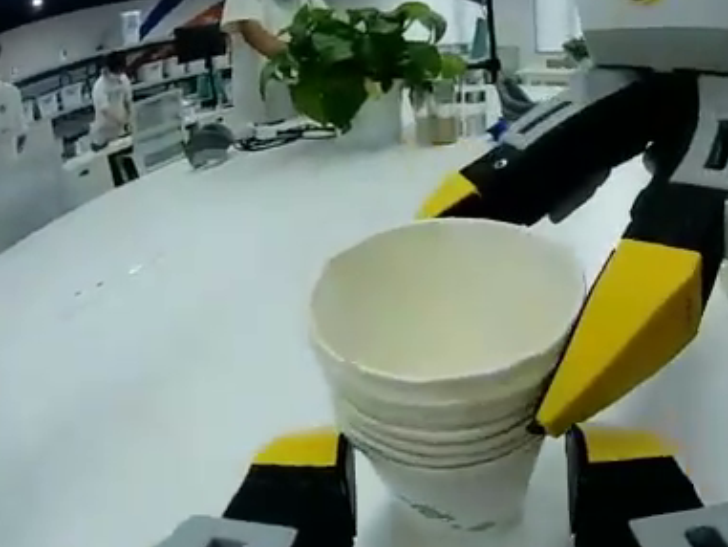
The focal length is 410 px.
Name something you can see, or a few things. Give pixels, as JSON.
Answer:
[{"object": "white table", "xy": [86, 354]}]

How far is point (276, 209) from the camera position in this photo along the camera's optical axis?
0.538 meters

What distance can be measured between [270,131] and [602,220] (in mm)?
938

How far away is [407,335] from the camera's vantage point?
117mm

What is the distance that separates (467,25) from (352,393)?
6.104 meters

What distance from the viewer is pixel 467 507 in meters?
0.113

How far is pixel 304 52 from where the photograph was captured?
0.636 metres

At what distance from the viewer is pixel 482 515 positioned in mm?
121

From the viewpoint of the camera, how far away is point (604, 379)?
7.6 cm

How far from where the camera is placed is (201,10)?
483.8cm

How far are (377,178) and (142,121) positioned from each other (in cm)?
264.2

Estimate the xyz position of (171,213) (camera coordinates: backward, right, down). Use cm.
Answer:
(-61.4, -32.7, -9.0)

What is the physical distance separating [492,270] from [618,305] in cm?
4.4

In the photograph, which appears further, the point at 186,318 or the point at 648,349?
the point at 186,318

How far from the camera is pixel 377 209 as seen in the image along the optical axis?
474 mm

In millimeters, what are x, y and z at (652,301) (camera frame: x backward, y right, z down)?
(-74, 64, 8)

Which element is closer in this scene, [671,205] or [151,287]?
[671,205]
